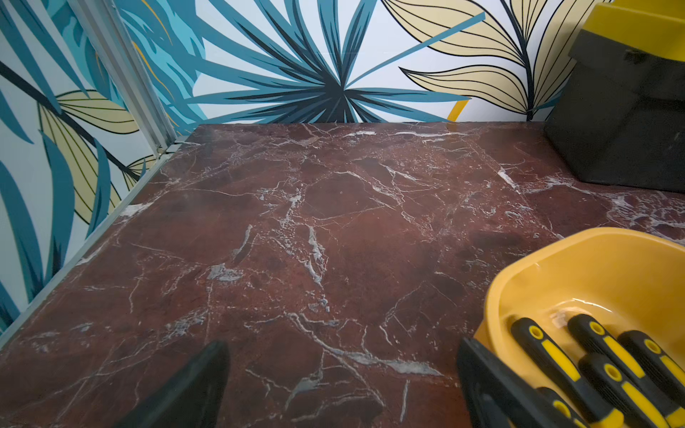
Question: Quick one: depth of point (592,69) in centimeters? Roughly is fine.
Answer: About 30cm.

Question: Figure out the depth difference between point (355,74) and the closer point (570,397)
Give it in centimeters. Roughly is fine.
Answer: About 24cm.

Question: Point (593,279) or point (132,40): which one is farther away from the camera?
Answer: Point (132,40).

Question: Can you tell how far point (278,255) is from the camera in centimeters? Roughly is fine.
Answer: About 23cm.

